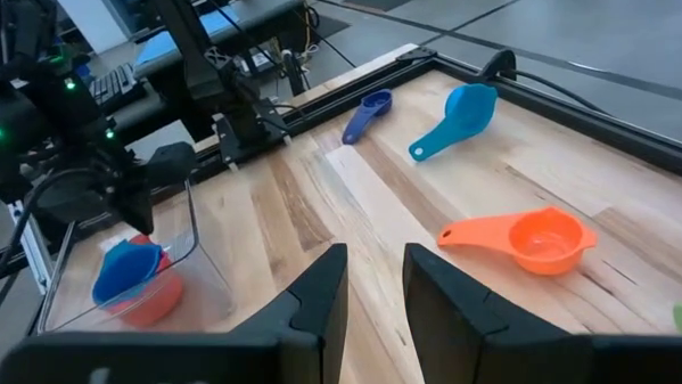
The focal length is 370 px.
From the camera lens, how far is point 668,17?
2250 mm

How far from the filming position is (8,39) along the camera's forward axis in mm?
307

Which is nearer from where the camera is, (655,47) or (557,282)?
(557,282)

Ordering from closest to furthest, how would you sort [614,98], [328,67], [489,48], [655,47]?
[614,98]
[655,47]
[489,48]
[328,67]

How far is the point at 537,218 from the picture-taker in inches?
13.27

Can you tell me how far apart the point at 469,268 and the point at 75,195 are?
38.2cm

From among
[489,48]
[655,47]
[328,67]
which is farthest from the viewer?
[328,67]

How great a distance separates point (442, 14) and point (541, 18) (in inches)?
39.45

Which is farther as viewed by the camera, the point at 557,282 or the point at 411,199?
the point at 411,199

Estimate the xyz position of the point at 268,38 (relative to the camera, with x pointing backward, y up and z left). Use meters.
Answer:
(-0.965, 0.401, 0.190)

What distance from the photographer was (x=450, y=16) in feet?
11.373

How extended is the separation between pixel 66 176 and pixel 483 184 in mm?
433

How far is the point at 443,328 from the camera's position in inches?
2.86

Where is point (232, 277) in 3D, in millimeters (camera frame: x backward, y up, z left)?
(-443, -103, 130)

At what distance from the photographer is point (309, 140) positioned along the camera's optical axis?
2.133 ft

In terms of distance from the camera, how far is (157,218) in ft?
1.993

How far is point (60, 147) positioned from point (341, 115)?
0.439m

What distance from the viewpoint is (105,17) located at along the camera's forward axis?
10.618ft

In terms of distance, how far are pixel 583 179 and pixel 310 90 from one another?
0.581 m

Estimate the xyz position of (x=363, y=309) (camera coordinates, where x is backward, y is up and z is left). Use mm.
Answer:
(-351, -112, -22)

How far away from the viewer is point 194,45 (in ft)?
1.761

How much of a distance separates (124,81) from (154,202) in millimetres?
607

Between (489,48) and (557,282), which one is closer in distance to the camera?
(557,282)
